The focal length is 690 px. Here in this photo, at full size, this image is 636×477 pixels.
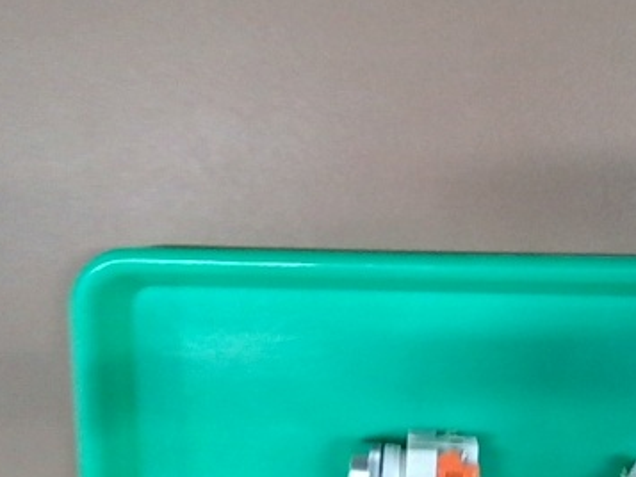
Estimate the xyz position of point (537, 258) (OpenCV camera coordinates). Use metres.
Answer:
(0.099, 0.009, 0.304)

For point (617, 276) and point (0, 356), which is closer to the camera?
point (617, 276)

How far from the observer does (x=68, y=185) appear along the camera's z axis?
35.5 centimetres

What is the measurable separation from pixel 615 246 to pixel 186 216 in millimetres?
209

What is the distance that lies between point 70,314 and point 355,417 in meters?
0.15

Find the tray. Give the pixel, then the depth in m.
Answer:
[260, 383], 0.351 m

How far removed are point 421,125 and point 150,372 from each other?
184mm

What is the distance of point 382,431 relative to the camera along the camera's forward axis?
13.55 inches

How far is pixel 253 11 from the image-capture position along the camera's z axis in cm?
33.5

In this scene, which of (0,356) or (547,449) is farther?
(0,356)

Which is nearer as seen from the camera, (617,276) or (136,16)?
(617,276)

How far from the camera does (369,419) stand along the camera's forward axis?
34.5 centimetres

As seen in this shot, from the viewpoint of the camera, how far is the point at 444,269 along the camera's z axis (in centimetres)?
30.9

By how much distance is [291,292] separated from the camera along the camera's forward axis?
344 millimetres

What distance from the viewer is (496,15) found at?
1.047 ft

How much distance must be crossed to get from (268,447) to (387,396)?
0.223 ft

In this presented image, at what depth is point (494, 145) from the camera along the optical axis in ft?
1.06

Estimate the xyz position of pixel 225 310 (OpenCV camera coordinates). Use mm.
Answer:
(-46, 36, 350)
